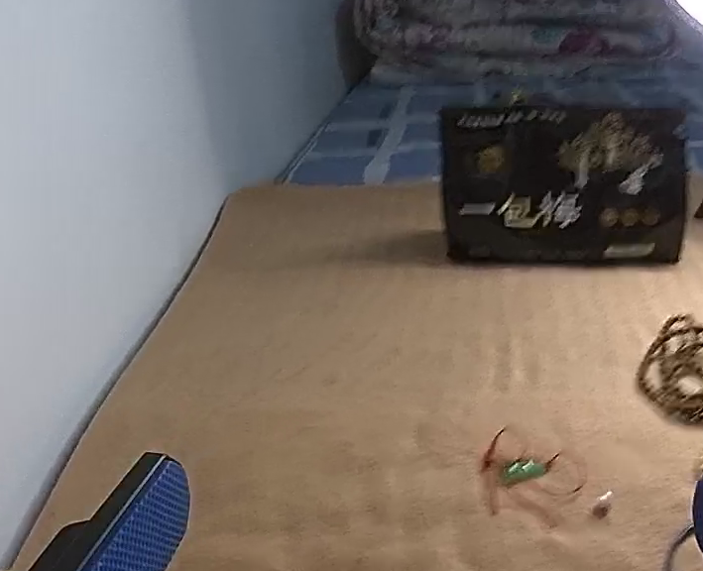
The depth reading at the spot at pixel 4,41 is 37.4 cm.
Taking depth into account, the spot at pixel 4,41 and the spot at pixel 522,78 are 107.6 cm apart.
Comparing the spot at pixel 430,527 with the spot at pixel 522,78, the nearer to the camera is the spot at pixel 430,527.
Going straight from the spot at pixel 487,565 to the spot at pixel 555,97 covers 99.3 cm.
